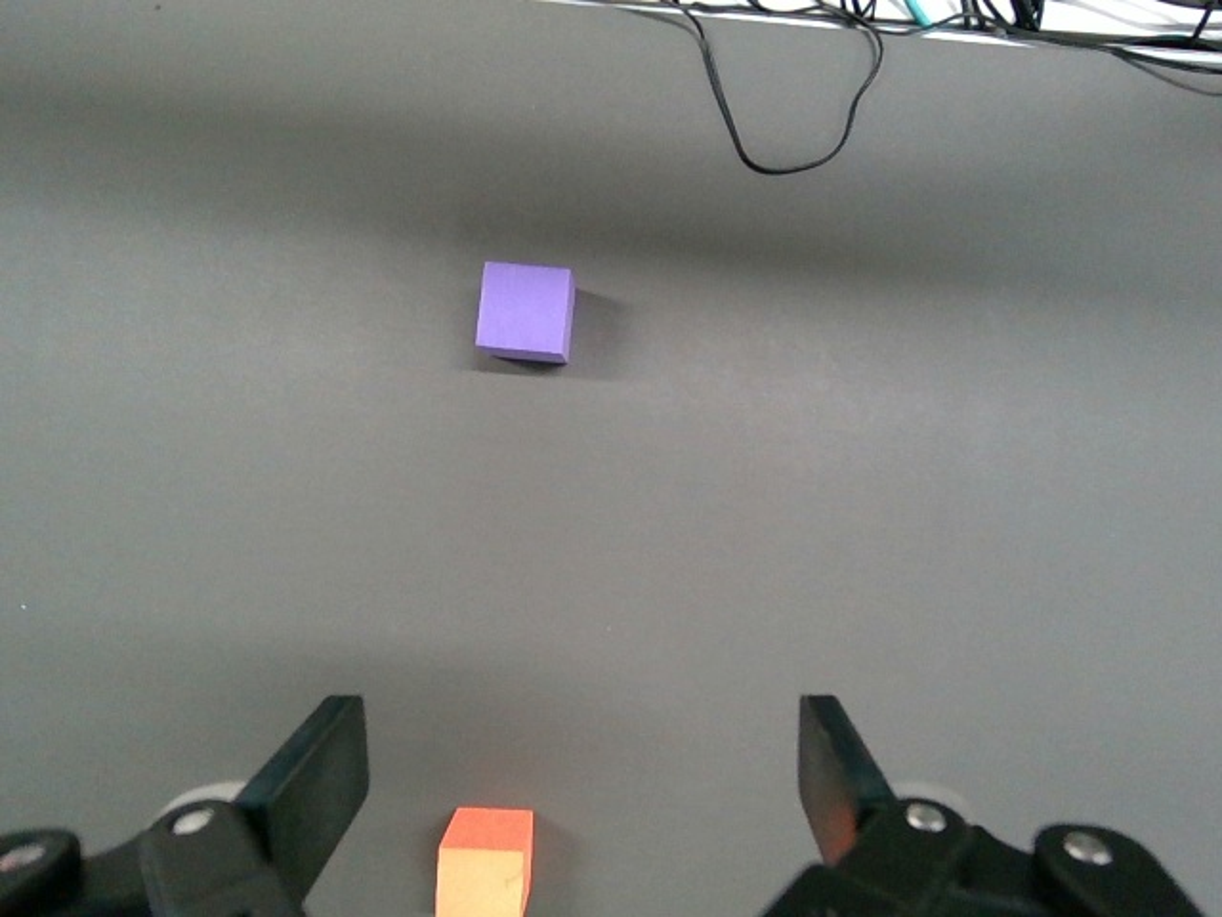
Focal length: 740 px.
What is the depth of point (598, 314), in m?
0.580
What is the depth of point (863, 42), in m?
0.580
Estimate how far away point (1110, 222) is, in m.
0.578
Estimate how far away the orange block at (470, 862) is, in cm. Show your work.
Physical span ~ 6.3 cm
Opposite edges: (439, 861), (529, 865)
Apparent span = sqrt((529 - 439)**2 + (865 - 861)**2) = 90 px
Distance = focal length * physical span / apparent span = 740 * 6.3 / 90 = 51.8 cm
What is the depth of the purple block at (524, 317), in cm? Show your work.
Physical span ~ 6.5 cm
Opposite edges: (521, 357), (530, 266)
Apparent span = sqrt((530 - 521)**2 + (357 - 266)**2) = 91 px
Distance = focal length * physical span / apparent span = 740 * 6.5 / 91 = 52.9 cm
